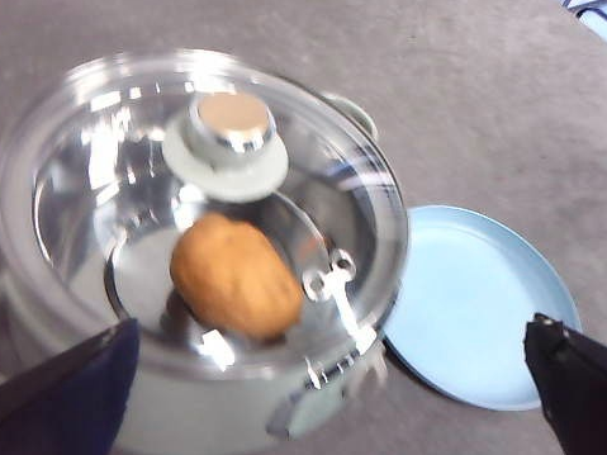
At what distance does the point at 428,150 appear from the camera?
2.099 ft

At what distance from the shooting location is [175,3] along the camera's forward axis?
0.69 meters

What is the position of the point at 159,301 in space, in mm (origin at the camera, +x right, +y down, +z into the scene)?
(-100, 51, 408)

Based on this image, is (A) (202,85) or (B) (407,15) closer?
(A) (202,85)

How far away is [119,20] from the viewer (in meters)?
0.64

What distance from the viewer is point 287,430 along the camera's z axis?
33.8 centimetres

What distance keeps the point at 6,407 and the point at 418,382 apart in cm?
40.2

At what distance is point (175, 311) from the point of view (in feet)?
1.33

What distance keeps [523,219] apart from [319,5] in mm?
397

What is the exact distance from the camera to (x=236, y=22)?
69.9 cm

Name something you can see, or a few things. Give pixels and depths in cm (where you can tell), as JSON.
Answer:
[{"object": "potato", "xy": [235, 275], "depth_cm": 35.8}, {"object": "glass lid", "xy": [199, 186]}]

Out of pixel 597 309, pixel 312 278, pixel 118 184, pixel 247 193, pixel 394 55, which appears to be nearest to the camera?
pixel 247 193

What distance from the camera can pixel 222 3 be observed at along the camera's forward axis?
0.72 m

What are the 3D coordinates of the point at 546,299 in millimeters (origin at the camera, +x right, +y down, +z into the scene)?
(228, 68, 530)

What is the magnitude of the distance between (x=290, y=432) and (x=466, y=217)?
12.08 inches

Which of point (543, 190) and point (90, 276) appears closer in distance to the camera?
point (90, 276)

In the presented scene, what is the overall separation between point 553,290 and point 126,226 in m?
0.38

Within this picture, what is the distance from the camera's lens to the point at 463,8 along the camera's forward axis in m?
0.87
